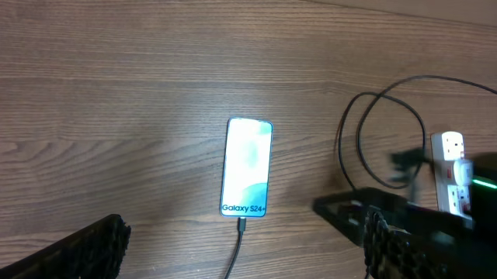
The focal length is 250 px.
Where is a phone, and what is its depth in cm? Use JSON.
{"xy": [249, 138], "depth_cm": 41.6}
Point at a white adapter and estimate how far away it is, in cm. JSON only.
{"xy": [453, 167], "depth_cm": 48.2}
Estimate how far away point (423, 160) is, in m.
0.525
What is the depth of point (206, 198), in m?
0.400
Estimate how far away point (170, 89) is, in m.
0.396
